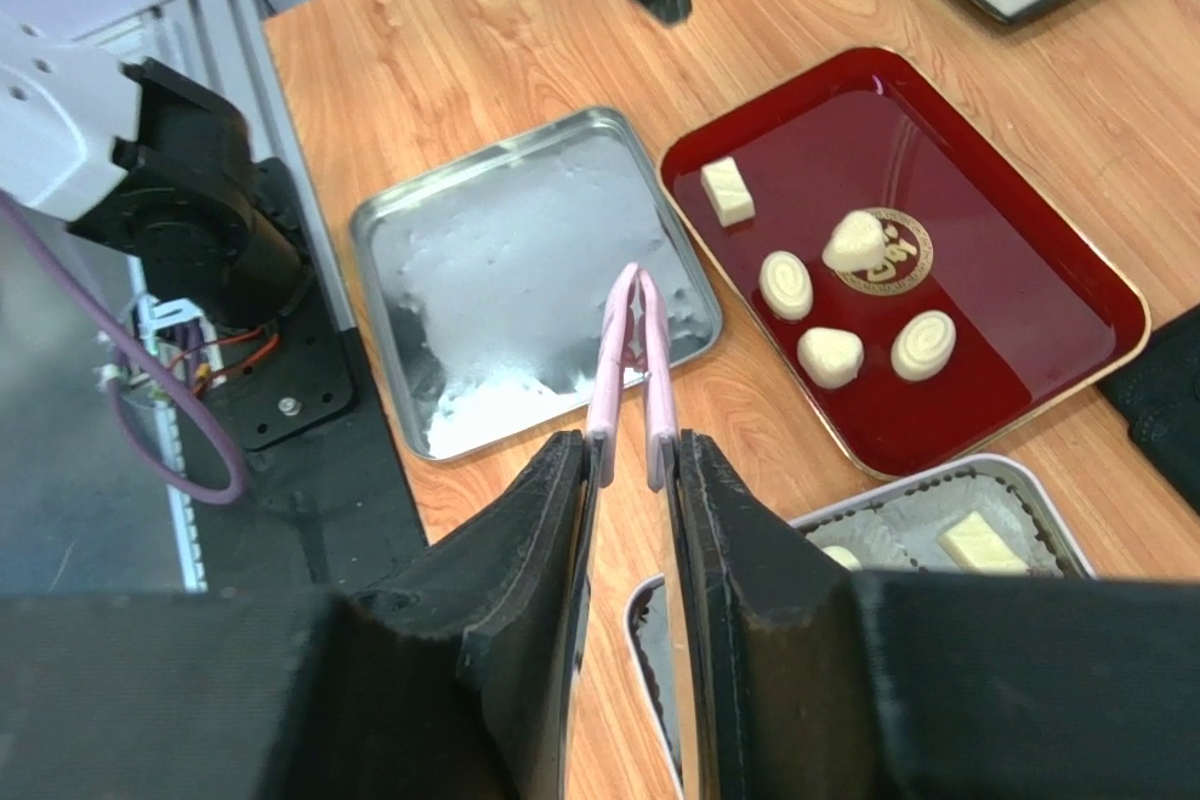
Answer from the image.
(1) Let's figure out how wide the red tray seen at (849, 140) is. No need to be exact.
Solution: Maybe 16 centimetres.
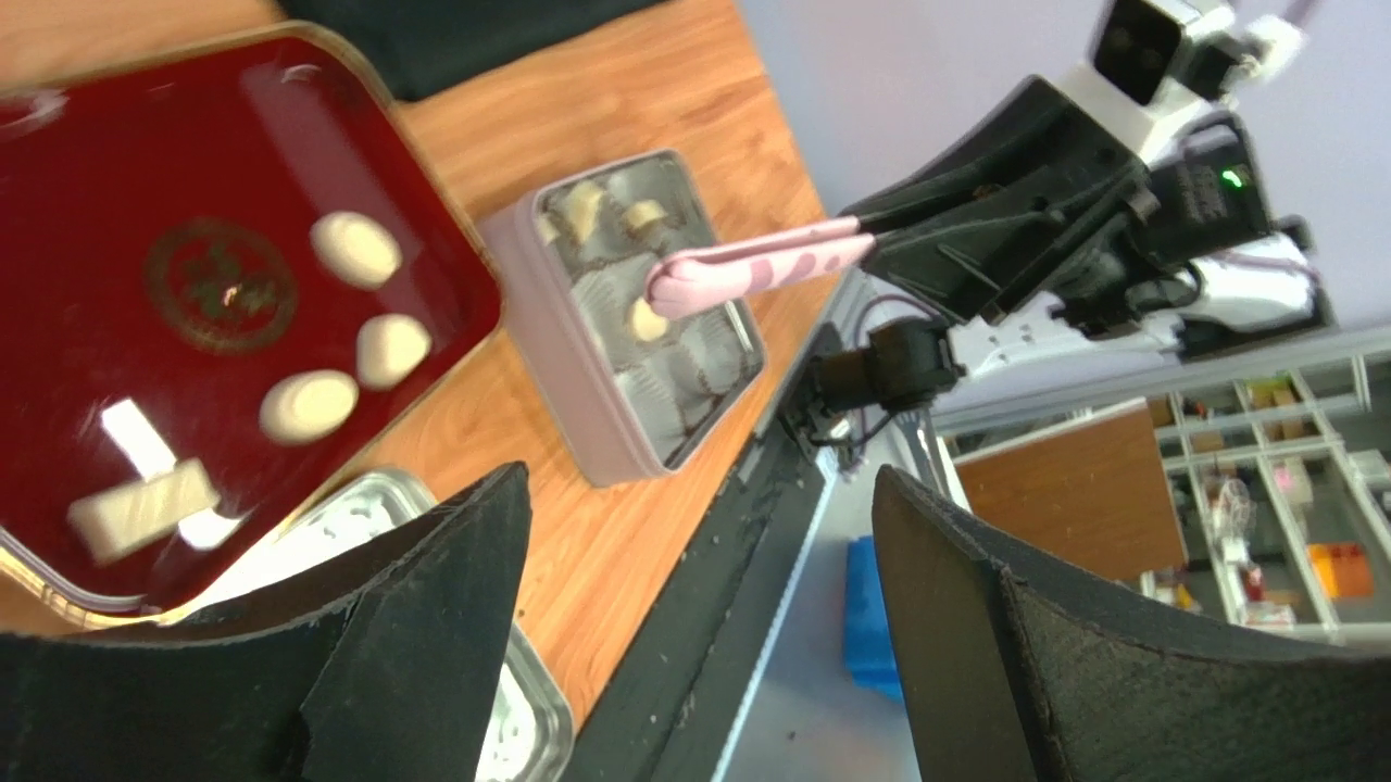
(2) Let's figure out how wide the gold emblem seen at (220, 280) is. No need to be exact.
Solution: Maybe 5 centimetres.
